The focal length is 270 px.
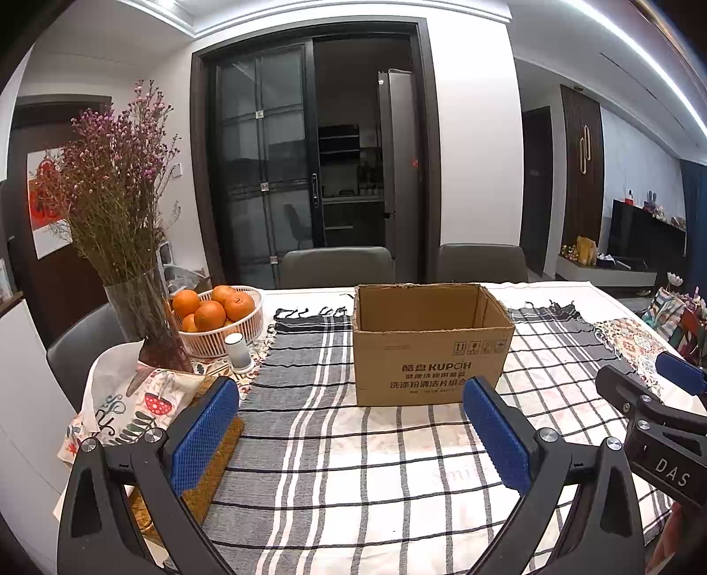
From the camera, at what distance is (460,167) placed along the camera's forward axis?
1.386 meters

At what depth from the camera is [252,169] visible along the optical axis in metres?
1.538

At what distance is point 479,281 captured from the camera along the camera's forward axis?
87.5cm

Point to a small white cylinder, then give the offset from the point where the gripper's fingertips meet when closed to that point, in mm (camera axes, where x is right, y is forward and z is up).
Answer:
(237, 352), offset (-218, 355, -64)

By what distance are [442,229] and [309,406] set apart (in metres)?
1.439

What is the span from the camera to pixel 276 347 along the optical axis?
0.575 m

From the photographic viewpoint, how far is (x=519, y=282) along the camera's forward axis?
85.3 cm

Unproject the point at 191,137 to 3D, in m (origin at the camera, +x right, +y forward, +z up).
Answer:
(-1.044, 1.319, 1.067)

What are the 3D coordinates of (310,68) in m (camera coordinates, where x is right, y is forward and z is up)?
(-0.247, 1.225, 1.448)

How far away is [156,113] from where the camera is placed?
29.3 centimetres

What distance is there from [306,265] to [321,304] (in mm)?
180

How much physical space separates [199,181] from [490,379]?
6.120 ft

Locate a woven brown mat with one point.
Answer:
[208, 469]

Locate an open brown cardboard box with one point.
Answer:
[431, 345]

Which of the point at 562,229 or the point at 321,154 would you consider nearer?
the point at 562,229

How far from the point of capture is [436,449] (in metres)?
0.328

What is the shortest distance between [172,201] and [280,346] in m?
1.637

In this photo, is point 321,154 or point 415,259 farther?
point 321,154

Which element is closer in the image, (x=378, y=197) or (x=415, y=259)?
(x=415, y=259)

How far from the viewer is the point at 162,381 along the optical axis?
265 millimetres
